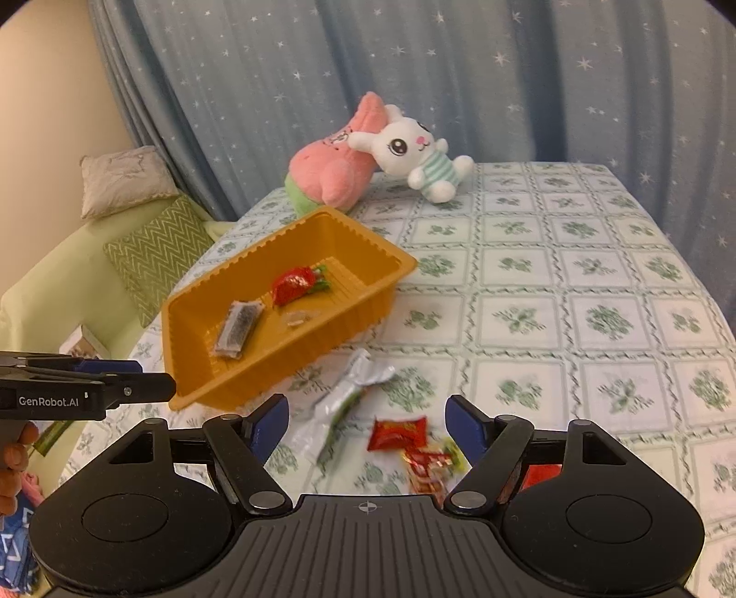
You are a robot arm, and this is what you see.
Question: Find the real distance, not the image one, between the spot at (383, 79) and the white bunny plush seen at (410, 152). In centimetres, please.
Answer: 36.2 centimetres

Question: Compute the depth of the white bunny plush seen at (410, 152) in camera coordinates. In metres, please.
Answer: 0.485 metres

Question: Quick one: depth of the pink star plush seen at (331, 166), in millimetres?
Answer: 494 millimetres

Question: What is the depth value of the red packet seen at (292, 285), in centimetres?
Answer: 41.8 centimetres

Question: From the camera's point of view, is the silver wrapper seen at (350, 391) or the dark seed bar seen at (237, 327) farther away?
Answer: The dark seed bar

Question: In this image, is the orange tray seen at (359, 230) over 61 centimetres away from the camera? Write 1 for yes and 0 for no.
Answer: 0

